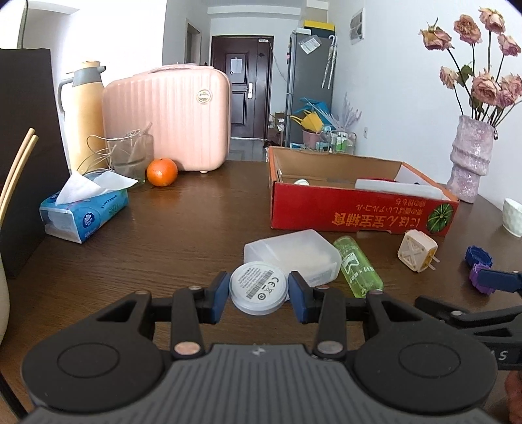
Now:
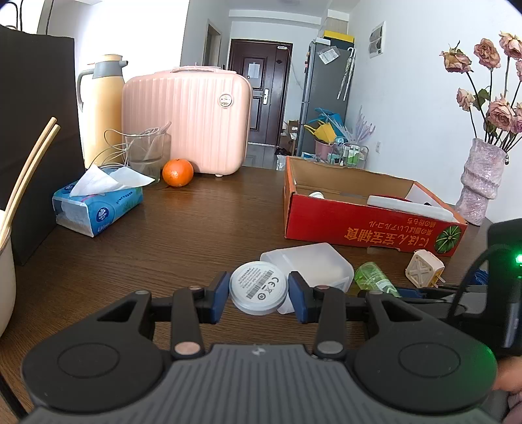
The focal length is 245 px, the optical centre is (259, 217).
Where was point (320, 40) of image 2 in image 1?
[300, 30]
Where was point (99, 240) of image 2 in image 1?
[87, 246]
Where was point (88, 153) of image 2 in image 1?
[73, 161]
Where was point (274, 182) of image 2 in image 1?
[259, 174]
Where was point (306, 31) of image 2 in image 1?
[287, 22]
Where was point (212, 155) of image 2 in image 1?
[195, 152]
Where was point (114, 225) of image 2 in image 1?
[101, 230]
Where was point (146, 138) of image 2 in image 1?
[128, 140]
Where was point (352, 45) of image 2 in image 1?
[333, 32]
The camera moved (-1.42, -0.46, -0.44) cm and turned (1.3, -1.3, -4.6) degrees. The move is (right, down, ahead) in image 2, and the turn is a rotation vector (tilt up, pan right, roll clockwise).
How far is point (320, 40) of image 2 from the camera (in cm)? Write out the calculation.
Match in image 1: (300, 30)
Lens distortion: too large to triangulate
Estimated depth ≈ 238.5 cm
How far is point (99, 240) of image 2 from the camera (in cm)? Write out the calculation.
Match in image 1: (87, 246)
Lens distortion: too large to triangulate
Estimated depth ≈ 29.1 cm
